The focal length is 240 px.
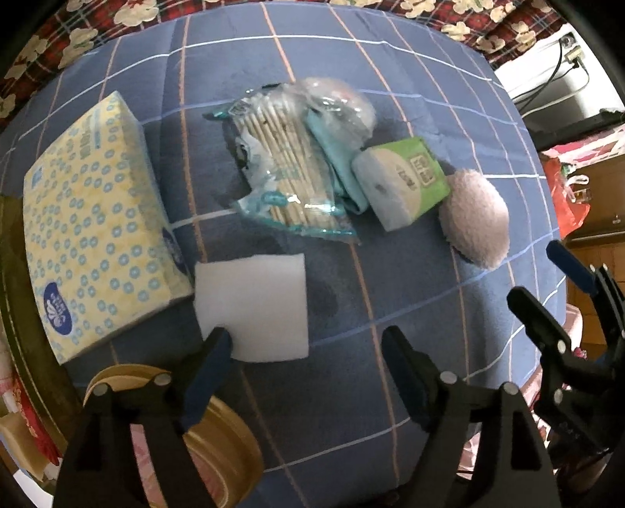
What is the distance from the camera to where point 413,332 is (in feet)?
0.529

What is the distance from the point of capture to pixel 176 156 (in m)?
0.132

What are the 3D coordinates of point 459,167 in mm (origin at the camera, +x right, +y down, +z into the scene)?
(150, -97, 181)

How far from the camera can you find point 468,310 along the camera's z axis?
17.5 centimetres

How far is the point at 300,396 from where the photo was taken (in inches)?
5.59

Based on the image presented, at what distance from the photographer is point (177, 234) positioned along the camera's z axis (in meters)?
0.130

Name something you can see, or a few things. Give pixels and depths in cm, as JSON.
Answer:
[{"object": "gold-rimmed tin", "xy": [218, 441], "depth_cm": 8.7}]

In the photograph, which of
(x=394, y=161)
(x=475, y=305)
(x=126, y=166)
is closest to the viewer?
(x=126, y=166)

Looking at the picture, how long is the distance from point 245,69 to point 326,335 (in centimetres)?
22.0

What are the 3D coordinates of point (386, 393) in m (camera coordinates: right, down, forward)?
(0.061, 0.095, 0.155)

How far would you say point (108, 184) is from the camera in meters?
0.075

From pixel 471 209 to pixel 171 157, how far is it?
0.717 ft

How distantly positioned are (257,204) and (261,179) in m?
0.015

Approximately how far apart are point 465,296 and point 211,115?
9.85 inches

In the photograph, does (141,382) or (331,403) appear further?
(331,403)

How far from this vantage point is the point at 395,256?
160mm

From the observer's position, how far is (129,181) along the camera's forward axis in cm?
8.0

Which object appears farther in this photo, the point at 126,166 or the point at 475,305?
the point at 475,305
